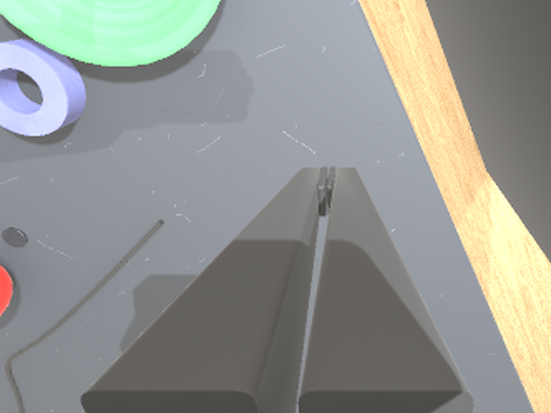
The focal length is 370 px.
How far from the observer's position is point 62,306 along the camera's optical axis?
16.95 inches

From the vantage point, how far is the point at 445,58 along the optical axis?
974 mm

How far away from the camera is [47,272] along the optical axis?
409 mm

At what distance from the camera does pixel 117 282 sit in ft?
1.316

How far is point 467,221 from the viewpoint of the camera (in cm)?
125.1

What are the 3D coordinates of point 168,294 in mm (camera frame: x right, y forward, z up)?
(-91, 398, -77)

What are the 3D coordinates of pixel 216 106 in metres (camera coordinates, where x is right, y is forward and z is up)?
(-0.039, 0.284, 0.076)

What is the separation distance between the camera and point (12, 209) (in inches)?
14.75

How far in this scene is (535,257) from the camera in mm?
1274

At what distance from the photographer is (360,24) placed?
0.229 metres
